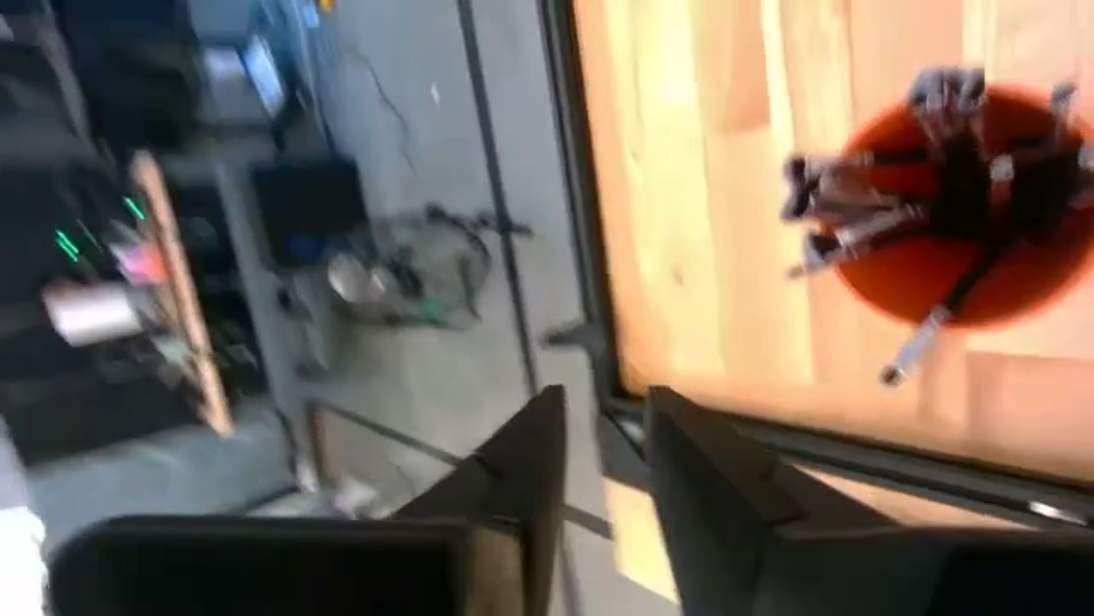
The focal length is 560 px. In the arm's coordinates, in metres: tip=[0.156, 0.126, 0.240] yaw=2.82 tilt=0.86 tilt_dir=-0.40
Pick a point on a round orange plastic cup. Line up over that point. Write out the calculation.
Round orange plastic cup: at (958, 257)
Where the gripper would land: (891, 287)
Gap right in the picture ≈ 0.015 m
Gap up in the picture ≈ 0.011 m
Picture right, in the arm's axes = (cos(yaw), sin(yaw)) = (cos(2.82), sin(2.82)) = (-0.949, 0.316)
Picture up, in the arm's axes = (-sin(yaw), cos(yaw)) = (-0.316, -0.949)
Move = gap right · picture right + gap up · picture up = 0.015 · (-0.949, 0.316) + 0.011 · (-0.316, -0.949) = (-0.018, -0.006) m
New position = tip + move = (0.156, 0.126) + (-0.018, -0.006) = (0.138, 0.120) m
Length of the move = √((-0.018)² + (-0.006)²) = 0.019 m
Already lined up (within 0.02 m)? 0.019 < 0.02, so yes
